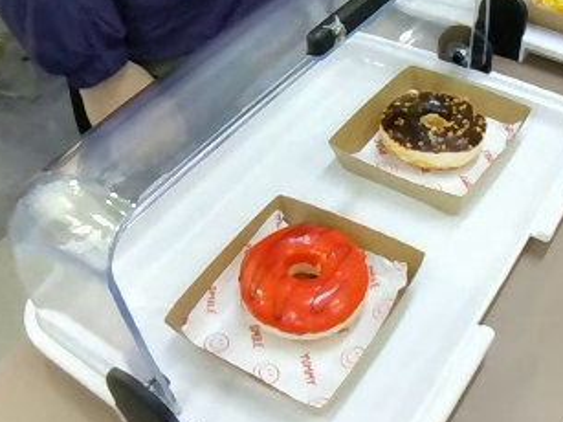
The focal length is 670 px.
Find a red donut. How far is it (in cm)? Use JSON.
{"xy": [305, 276], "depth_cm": 46.7}
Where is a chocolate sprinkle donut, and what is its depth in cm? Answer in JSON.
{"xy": [422, 120], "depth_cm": 57.8}
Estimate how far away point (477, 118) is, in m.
0.585
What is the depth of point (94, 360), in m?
0.406
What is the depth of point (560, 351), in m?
0.455
